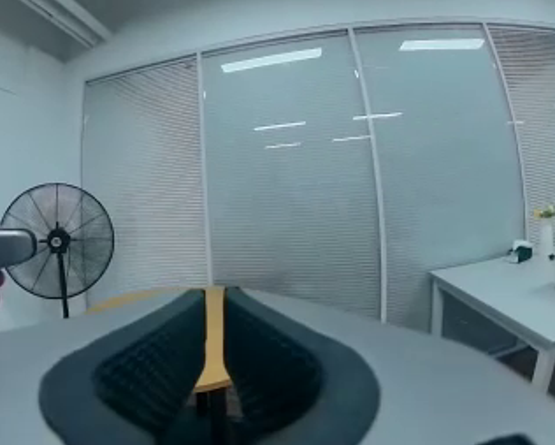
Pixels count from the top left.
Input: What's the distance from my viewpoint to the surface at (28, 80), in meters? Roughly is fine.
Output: 1.3 metres.
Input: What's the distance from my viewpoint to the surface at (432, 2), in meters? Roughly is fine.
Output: 1.5 metres.
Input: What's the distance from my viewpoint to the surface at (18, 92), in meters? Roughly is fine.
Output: 1.2 metres.
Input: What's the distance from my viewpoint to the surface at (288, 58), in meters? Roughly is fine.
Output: 1.6 metres.
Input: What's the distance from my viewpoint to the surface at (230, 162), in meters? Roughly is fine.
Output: 1.7 metres.
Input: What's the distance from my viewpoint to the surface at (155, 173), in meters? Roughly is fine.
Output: 1.7 metres.
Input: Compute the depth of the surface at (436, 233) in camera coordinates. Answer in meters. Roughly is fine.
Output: 1.6 metres.
